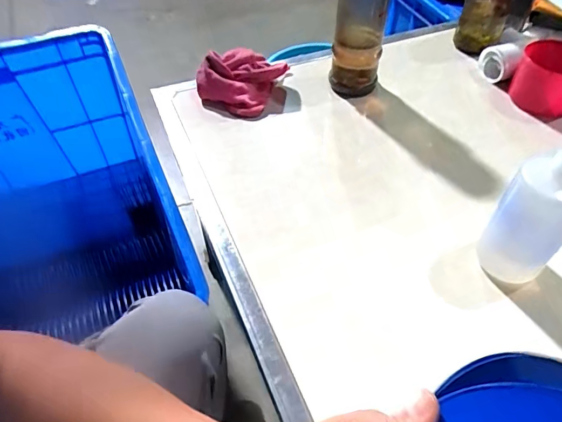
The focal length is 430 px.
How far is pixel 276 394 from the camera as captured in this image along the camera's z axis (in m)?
0.419

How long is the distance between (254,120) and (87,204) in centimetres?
65.0

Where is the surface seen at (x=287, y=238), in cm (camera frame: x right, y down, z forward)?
(0.8, 3.3, 52.5)

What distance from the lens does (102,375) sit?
0.328 meters

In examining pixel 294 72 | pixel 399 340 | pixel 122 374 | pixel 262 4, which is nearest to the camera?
pixel 122 374

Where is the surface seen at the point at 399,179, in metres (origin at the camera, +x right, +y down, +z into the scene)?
(0.164, -0.043, 0.598)

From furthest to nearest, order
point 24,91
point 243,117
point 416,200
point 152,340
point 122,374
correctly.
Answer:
point 24,91, point 243,117, point 416,200, point 152,340, point 122,374

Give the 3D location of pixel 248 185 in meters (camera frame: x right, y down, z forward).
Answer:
(-0.044, -0.034, 0.589)

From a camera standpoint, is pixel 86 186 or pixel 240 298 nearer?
pixel 240 298

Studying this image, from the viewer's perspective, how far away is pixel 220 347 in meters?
0.420

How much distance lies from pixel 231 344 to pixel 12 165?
647 mm

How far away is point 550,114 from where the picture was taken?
674mm

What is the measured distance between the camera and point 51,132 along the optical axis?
962 mm

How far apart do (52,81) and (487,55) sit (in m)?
0.815

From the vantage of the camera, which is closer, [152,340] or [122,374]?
[122,374]

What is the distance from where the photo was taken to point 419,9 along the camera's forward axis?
1214 millimetres

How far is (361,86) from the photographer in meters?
0.706

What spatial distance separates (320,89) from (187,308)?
0.450 meters

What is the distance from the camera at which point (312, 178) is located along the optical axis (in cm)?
57.8

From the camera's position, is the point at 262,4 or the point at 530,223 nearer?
the point at 530,223

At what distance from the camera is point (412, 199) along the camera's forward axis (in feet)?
1.854

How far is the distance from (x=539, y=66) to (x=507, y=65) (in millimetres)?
53

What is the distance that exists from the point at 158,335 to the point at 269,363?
11.1 cm
